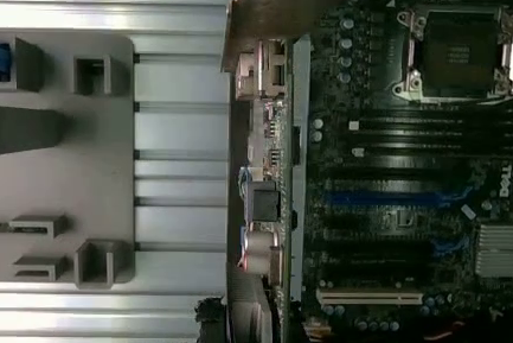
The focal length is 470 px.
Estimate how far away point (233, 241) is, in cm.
38.9
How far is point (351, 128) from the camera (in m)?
0.359
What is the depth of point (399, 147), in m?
0.377
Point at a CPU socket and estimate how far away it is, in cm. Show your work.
Pixel: (457, 45)
Edge pixels: (404, 55), (508, 55)
Size in the image = 508 - 404 = 104 px
Real size ~ 8.3 cm
Distance = focal length * real size / size in the image = 470 * 8.3 / 104 = 37.5 cm
